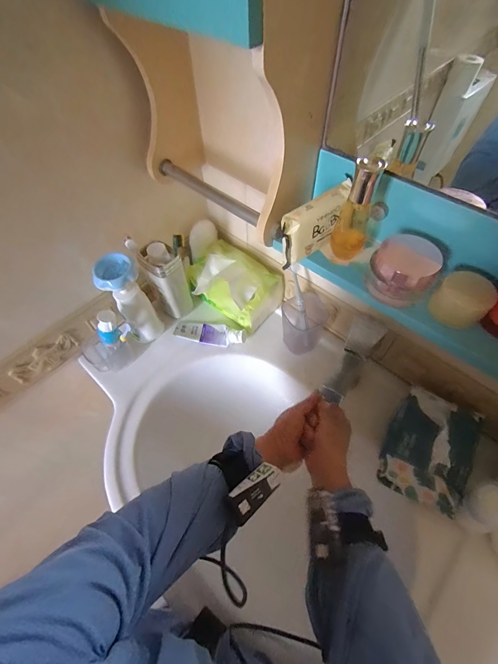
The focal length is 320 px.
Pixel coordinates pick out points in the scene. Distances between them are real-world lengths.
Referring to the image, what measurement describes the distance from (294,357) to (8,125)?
1.827ft

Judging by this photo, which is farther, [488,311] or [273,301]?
[273,301]

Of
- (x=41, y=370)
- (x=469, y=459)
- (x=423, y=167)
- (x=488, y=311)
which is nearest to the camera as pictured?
(x=488, y=311)

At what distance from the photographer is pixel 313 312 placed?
62.4 cm

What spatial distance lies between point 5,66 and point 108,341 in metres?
0.370

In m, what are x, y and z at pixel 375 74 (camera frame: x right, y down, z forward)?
(0.370, -0.751, 0.935)

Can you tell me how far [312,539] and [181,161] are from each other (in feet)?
1.840

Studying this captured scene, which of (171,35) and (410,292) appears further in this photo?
(171,35)

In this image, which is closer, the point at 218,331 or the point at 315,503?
the point at 315,503

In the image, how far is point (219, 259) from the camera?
648 mm

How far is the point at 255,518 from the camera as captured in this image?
51.3 cm

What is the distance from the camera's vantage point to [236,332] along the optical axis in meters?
0.631

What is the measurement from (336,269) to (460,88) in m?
1.491

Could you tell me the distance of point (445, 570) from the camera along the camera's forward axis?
1.431 feet

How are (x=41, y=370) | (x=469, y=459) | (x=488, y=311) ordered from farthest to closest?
(x=41, y=370) → (x=469, y=459) → (x=488, y=311)

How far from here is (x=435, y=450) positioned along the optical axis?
0.447 metres

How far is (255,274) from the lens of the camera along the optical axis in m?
0.627

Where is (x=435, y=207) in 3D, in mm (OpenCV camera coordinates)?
(205, -136, 353)

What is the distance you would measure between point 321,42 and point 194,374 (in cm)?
51.5

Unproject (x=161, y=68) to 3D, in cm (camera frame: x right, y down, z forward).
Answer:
(-11.5, -34.4, 41.9)

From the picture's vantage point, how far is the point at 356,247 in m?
0.389

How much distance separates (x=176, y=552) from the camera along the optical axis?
1.031 feet

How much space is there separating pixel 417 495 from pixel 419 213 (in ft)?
1.283
